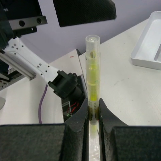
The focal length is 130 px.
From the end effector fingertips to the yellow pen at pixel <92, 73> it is 5.9 centimetres.
